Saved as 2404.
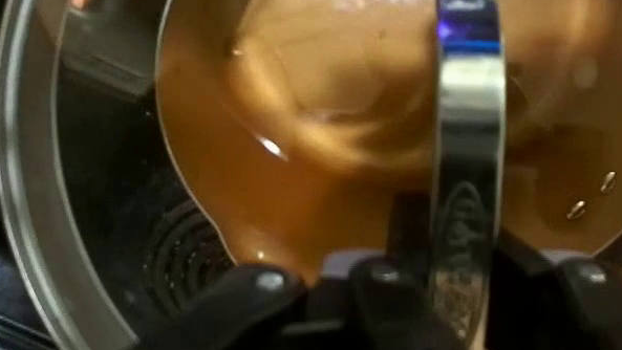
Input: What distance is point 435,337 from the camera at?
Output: 102 mm
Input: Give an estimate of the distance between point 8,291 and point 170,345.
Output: 511 mm
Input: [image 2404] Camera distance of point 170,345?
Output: 107 mm
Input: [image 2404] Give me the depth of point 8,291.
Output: 570 mm
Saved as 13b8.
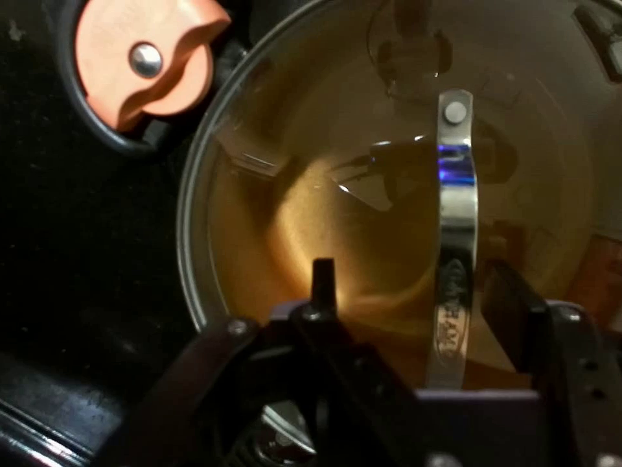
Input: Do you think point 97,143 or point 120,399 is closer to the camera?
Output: Point 97,143
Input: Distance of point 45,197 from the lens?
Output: 378 mm
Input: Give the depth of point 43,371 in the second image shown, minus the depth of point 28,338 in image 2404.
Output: -160 mm
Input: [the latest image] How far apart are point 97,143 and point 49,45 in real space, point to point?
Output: 73 mm
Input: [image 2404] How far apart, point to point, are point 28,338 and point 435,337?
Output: 548 mm
